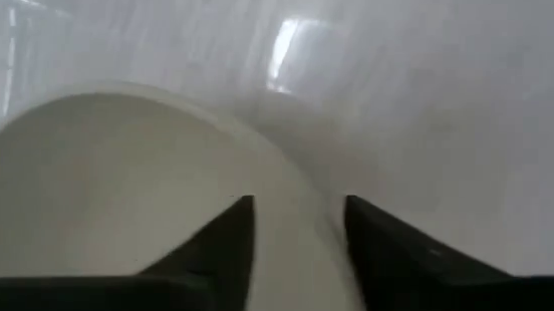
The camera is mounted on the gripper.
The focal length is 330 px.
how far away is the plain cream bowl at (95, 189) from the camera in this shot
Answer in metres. 0.143 metres
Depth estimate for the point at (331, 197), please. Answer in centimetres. 14.5 centimetres
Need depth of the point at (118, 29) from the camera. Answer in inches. 6.0 inches
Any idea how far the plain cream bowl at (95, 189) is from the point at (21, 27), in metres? 0.101 metres
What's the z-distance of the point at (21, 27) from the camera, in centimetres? 16.6 centimetres
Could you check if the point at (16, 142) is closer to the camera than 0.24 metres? yep
